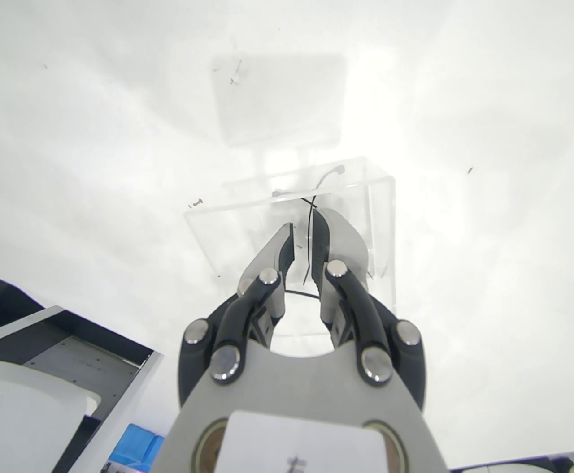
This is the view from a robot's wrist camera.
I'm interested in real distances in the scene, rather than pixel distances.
Distance (point 164,53, point 332,273) - 13.4 cm.
extra camera distance point 453,269 compared to point 275,274 - 6.1 cm.
camera-nearest of point 394,161 and point 332,273 - Point 332,273.
point 394,161 distance from point 306,265 - 9.3 cm.
estimated depth of point 108,36 - 9.8 cm.
distance camera to point 306,265 - 15.3 cm.
camera-to-point 164,53 distance - 9.9 cm.
